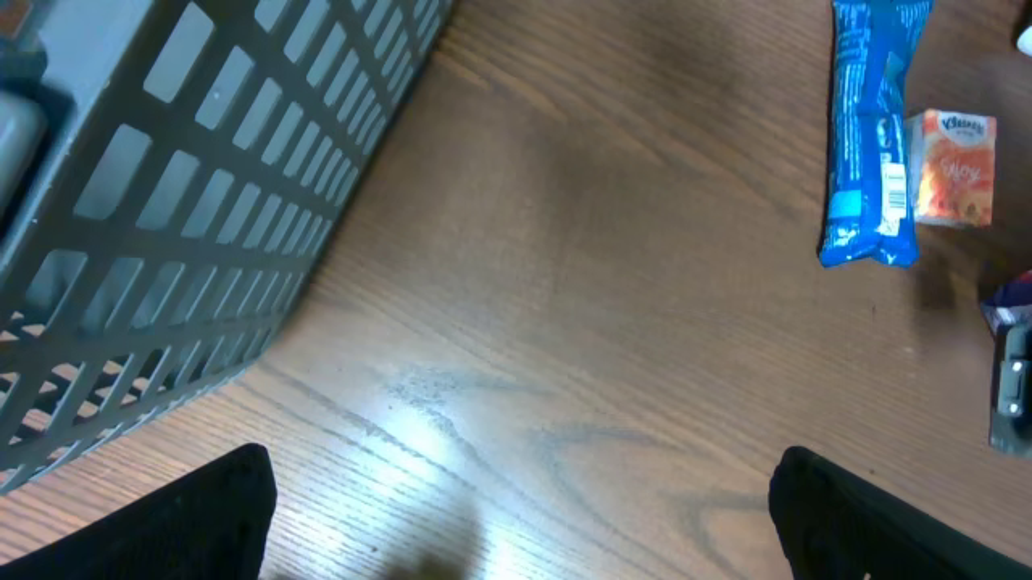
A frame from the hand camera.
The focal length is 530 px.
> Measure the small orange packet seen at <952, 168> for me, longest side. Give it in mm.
approx. 77 mm
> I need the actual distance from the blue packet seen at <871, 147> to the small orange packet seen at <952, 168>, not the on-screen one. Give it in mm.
approx. 58 mm
